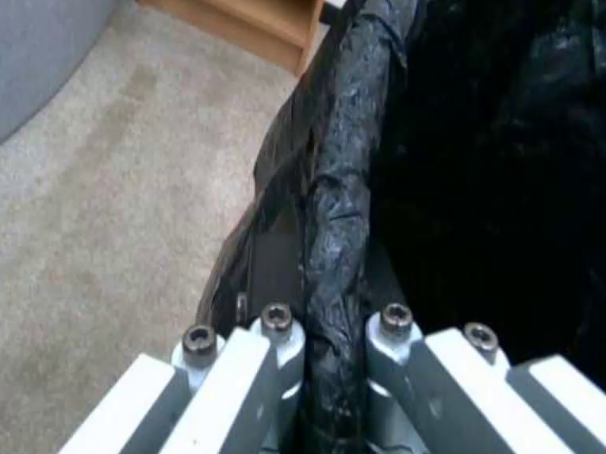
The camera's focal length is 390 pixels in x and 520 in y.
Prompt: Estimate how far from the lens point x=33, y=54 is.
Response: 51.0 centimetres

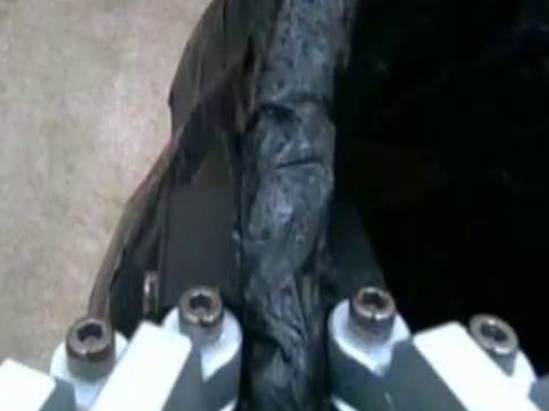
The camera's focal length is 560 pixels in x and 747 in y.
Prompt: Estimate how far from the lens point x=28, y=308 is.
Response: 45.8 centimetres

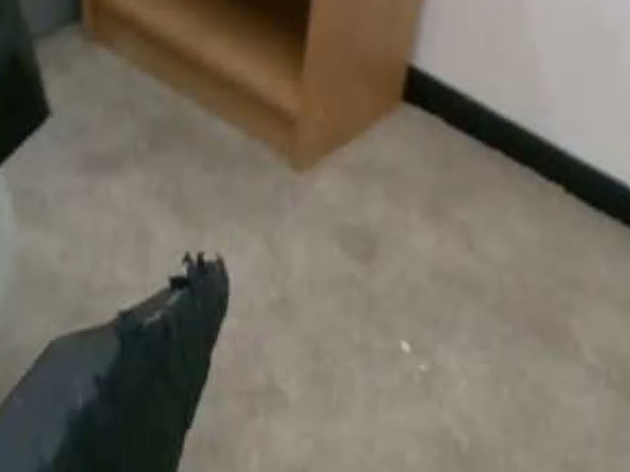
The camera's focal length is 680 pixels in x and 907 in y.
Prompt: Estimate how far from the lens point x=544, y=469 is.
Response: 64.3 centimetres

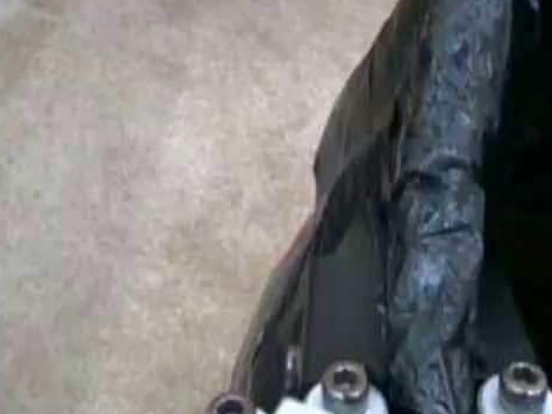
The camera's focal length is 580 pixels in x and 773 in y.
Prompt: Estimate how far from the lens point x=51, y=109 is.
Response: 60.5 centimetres

